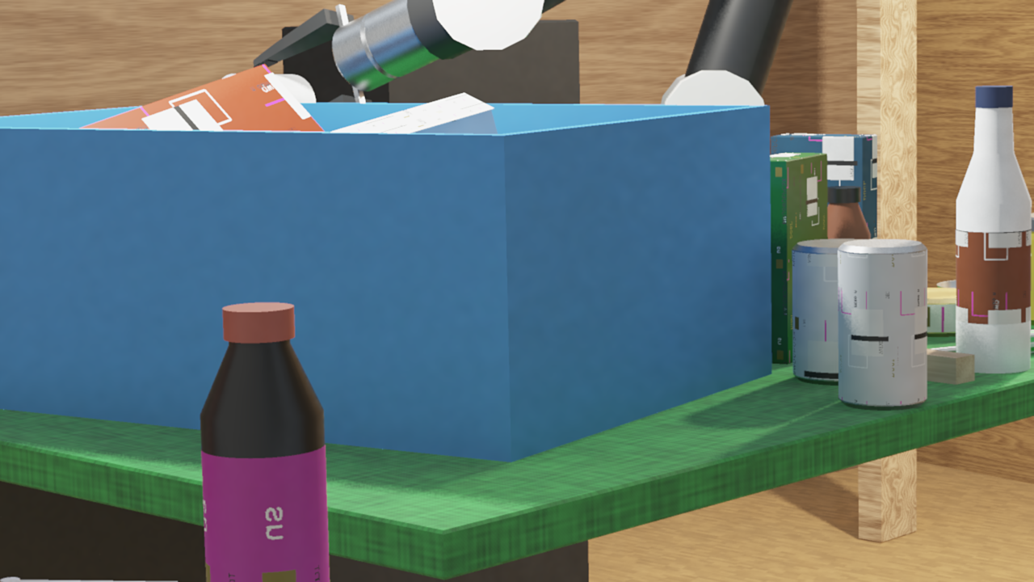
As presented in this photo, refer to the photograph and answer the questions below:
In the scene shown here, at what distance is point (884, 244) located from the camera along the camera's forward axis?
169.8 cm

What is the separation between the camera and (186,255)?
1666mm

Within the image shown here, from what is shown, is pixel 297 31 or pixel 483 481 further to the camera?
pixel 297 31

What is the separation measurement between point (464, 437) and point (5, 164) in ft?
1.49

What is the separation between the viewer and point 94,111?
6.657 feet

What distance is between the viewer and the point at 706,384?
69.75 inches

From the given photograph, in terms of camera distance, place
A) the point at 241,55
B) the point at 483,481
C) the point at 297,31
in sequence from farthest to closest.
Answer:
the point at 241,55
the point at 297,31
the point at 483,481

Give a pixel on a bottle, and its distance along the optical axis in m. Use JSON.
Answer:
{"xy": [994, 244], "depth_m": 1.836}

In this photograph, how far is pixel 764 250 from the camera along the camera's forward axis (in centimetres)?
184.7

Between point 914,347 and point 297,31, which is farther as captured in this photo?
point 297,31

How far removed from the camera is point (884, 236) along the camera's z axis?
16.793 feet

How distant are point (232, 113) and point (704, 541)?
3.47m

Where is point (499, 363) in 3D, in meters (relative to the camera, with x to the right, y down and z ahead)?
(-0.012, 0.049, 1.530)

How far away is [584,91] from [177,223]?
12.279 ft

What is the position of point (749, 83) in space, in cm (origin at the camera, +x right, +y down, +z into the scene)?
(22.9, -20.4, 224.4)

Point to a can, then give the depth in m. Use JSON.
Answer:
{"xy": [882, 324], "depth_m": 1.683}

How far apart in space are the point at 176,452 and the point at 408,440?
164mm

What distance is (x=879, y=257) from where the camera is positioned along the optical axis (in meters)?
1.68

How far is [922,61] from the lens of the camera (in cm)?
595.5
